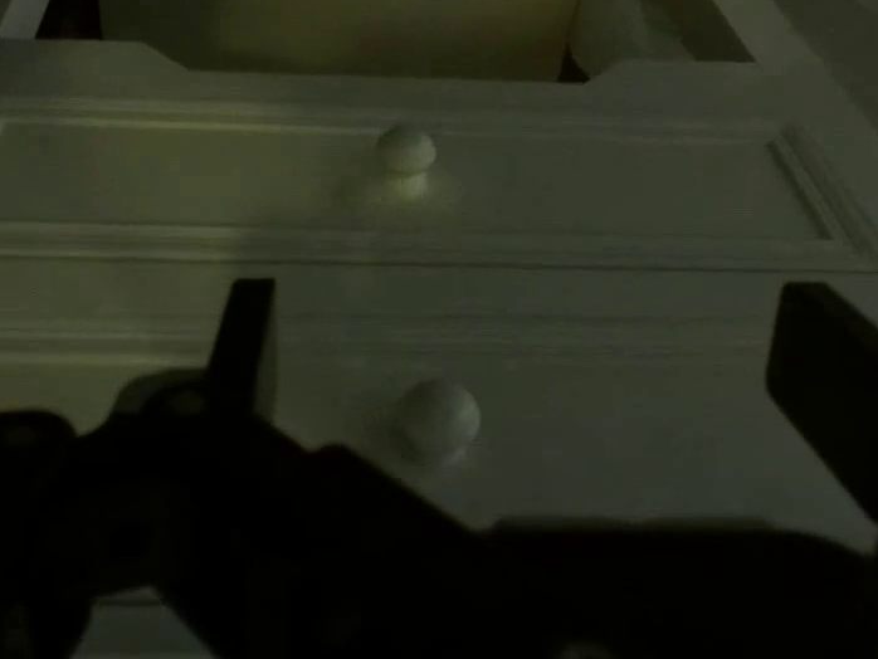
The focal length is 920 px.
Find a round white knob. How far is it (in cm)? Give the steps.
Pixel: (438, 411)
Edges: (405, 452), (467, 390)
Size in pixels = √((467 − 405)² + (452 − 390)²) = 88 px
True size ≈ 2.1 cm
Depth = focal length × true size / size in pixels = 920 × 2.1 / 88 = 22.0 cm
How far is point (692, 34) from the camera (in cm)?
42.2
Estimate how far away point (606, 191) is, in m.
0.303
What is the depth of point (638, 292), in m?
0.267
